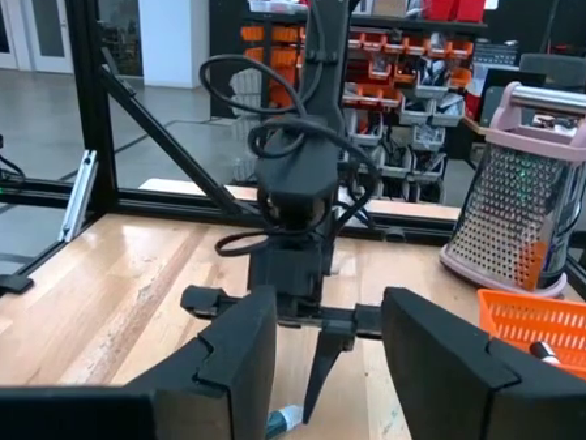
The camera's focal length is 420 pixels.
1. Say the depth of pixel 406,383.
0.088 meters or so.
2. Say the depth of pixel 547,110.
0.506 meters or so.
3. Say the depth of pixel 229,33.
4.402 meters or so.
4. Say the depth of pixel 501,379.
0.060 meters or so.
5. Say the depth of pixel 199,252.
0.624 meters or so.
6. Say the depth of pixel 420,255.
0.659 meters or so.
